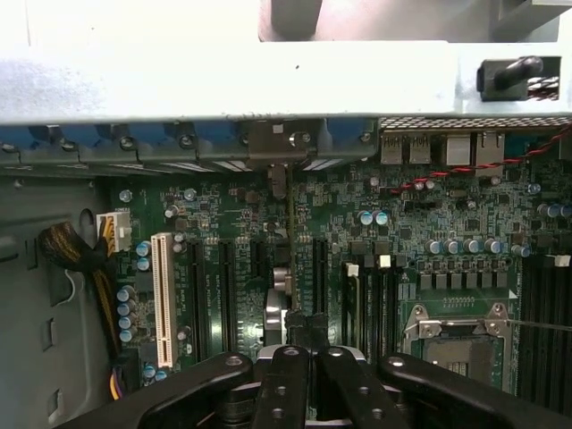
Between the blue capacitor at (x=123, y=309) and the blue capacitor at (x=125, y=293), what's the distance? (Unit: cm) 1.1
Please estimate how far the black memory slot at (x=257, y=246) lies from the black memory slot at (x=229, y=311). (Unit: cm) 5.0
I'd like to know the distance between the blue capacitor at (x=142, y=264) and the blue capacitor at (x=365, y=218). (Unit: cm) 14.6
